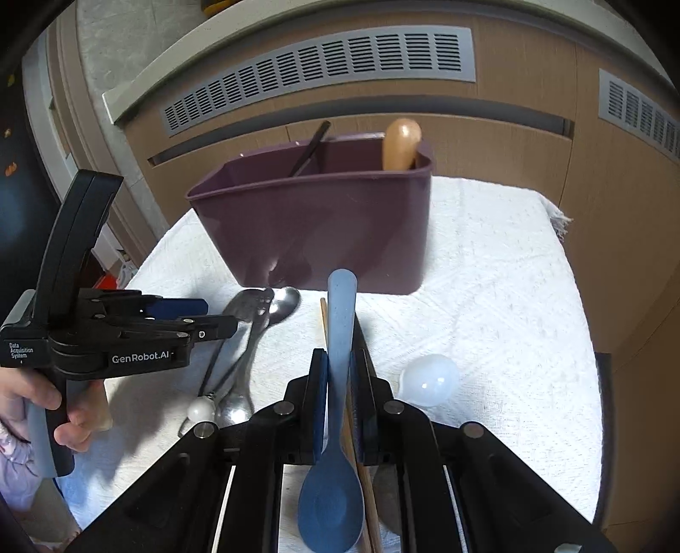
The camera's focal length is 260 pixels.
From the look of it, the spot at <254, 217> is 177 millimeters from the camera.
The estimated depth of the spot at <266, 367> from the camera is 184 millimeters.
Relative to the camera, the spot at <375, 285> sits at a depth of 204 millimeters.
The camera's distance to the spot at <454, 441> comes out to 63 millimeters.
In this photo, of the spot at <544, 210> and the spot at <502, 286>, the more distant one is the spot at <544, 210>.
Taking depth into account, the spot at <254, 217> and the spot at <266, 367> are 110 millimeters apart.
